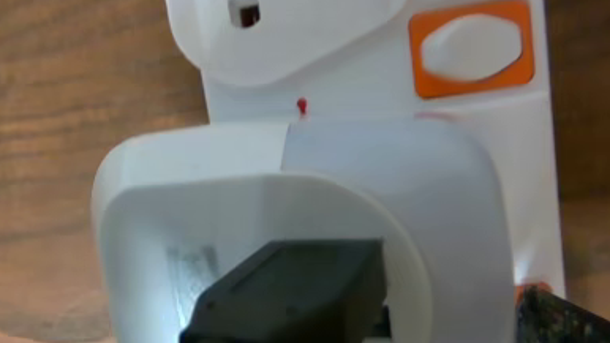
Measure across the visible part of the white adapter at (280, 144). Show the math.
Physical size ≈ 7.6 cm
Endpoints: (122, 144), (552, 144)
Size in the image = 552 - 122 = 430 px
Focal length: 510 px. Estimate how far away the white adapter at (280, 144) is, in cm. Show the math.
Distance = focal length * physical size / size in the image = 510 * 7.6 / 430 = 9.0 cm
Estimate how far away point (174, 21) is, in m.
0.105
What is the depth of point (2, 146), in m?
0.168
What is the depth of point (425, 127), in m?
0.074
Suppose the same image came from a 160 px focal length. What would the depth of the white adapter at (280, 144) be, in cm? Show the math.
Distance = focal length * physical size / size in the image = 160 * 7.6 / 430 = 2.8 cm
